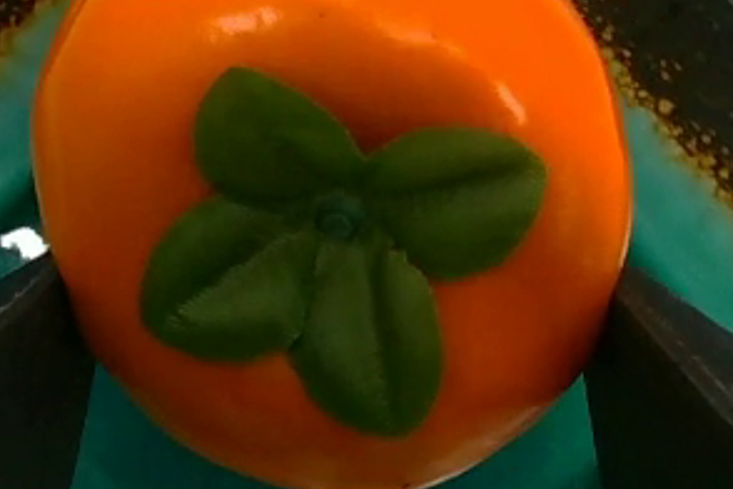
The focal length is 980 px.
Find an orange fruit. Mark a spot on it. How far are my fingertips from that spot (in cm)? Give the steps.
Where the fingertips would meet: at (343, 273), depth ≈ 14.9 cm
Orange fruit: at (332, 173), depth ≈ 11.0 cm
Forward = object depth − fingertip depth = 11.0 − 14.9 = -3.9 cm
Right of the fingertips ≈ 0.0 cm
Down from the fingertips ≈ -1.6 cm
Straight-line distance = √(forward² + right² + down²) = √((-3.9)² + 0.0² + (-1.6)²) = 4.2 cm
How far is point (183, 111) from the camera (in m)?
0.111
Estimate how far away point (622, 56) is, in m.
0.172
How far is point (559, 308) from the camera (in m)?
0.120
